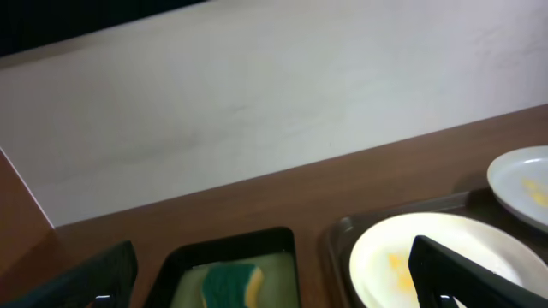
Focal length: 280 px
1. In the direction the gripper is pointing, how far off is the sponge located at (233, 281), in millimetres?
roughly 162 mm
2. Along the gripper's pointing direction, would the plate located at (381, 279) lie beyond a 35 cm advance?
no
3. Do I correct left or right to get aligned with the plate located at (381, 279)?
right
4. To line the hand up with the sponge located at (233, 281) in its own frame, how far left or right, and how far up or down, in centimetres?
5.1 cm to the left, 21.3 cm down
